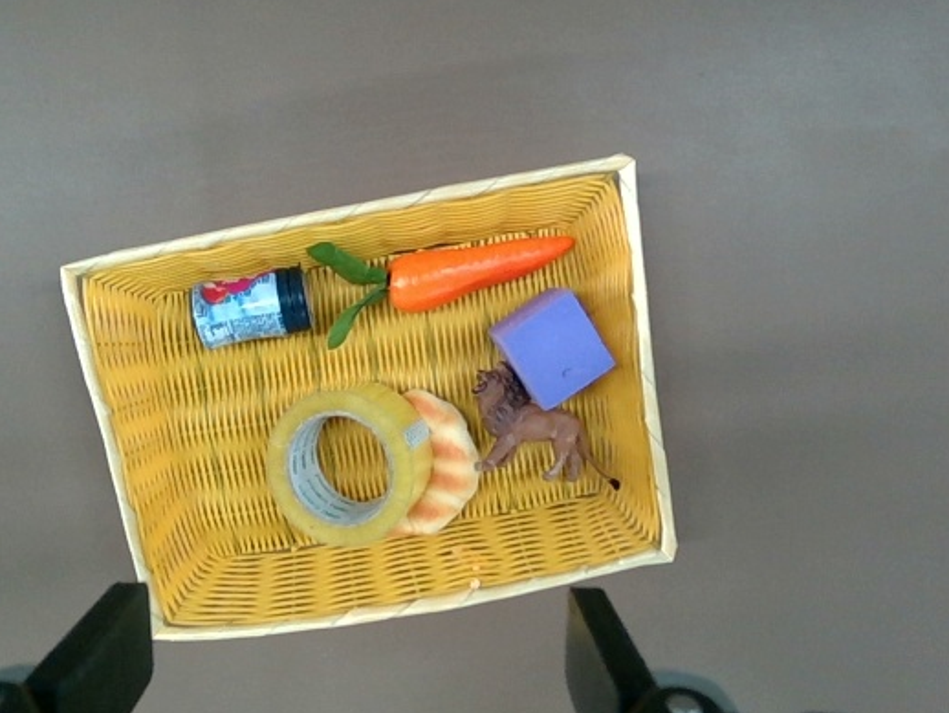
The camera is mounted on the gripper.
1. is it lined up with the striped croissant toy at (447, 462) within 40 millimeters or not
Reply YES or NO.
NO.
2. How far away from the fingertips is the yellow basket at (374, 569)? I need it in mm. Reply in plain English.
Around 396 millimeters to the yellow basket at (374, 569).
3. How far must I push the gripper forward so the fingertips line up with the striped croissant toy at (447, 462)? I need it in mm. Reply in plain English.
Around 354 millimeters to go.
